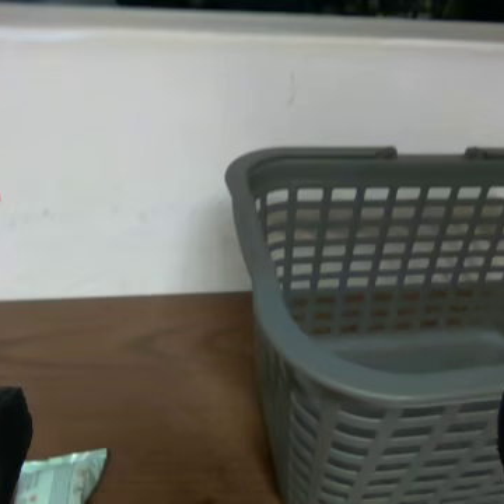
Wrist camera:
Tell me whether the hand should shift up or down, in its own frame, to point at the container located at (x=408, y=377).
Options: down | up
down

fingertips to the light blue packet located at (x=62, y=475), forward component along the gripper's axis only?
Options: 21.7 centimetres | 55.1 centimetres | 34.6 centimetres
21.7 centimetres

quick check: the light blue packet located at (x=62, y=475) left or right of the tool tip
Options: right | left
left

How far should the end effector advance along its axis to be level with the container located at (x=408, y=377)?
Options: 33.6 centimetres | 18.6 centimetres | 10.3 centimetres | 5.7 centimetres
10.3 centimetres

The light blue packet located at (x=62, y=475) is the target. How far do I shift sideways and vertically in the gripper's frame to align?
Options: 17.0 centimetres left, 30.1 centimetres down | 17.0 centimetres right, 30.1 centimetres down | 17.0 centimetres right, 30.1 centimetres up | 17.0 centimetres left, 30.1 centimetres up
17.0 centimetres left, 30.1 centimetres down

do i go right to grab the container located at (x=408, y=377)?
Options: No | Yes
Yes

